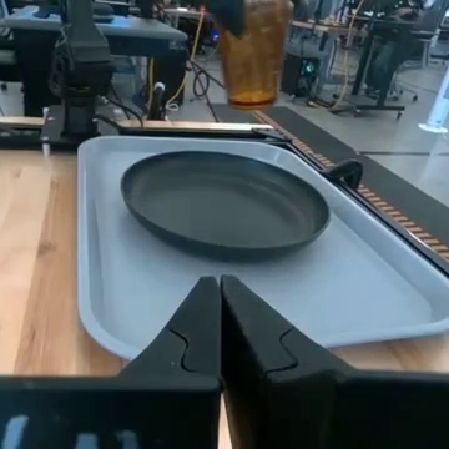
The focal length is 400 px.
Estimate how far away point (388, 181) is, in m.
2.845
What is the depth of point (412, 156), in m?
3.327
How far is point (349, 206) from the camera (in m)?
0.494
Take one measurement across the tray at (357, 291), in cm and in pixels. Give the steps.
Physical size ~ 33.5 cm
Opposite edges: (79, 248), (407, 243)
Size in pixels = sqrt((407 - 79)**2 + (248 - 243)**2) = 328 px
